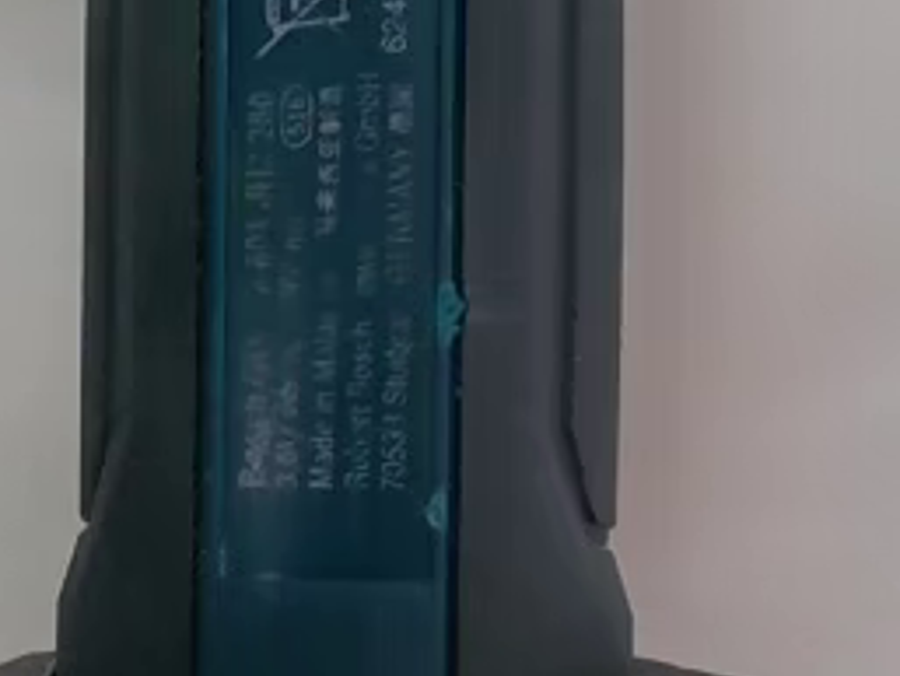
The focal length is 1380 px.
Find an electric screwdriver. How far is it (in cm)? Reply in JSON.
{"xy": [351, 635], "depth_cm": 7.8}
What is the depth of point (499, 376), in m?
0.078
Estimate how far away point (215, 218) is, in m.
0.077
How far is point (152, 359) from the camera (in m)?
0.079
